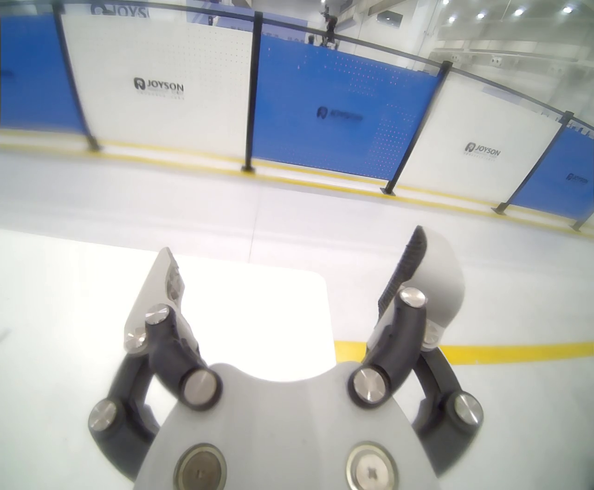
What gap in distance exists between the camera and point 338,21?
66.19 inches

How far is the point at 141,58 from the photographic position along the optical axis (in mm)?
1590

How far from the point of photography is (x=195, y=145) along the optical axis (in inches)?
80.17

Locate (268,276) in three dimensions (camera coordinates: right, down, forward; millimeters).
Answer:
(-46, 80, 468)

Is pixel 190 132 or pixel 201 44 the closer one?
pixel 201 44

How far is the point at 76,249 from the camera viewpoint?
440mm

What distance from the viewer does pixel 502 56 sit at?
176.0 centimetres

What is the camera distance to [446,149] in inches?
79.96

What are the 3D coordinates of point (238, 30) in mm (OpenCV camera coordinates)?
(-363, -1466, 1496)

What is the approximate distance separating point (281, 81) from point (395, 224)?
1.447 meters

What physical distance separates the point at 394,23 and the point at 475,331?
2.438 m

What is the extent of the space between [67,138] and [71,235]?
145.5cm

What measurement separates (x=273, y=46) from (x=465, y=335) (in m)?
2.239

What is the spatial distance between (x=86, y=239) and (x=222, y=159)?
4.141 feet

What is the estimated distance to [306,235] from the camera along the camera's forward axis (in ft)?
5.079

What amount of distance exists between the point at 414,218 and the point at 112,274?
2089 millimetres

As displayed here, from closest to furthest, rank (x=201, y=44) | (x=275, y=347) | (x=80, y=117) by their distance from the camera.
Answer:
(x=275, y=347), (x=201, y=44), (x=80, y=117)

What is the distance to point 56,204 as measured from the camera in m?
1.415

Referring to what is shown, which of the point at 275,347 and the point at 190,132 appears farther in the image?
the point at 190,132

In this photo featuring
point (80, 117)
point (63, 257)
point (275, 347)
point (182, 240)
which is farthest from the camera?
point (80, 117)

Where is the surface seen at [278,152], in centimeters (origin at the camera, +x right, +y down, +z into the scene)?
(-11.6, -78.5, 204.6)

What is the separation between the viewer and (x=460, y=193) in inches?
92.20

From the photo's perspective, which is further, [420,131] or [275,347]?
[420,131]
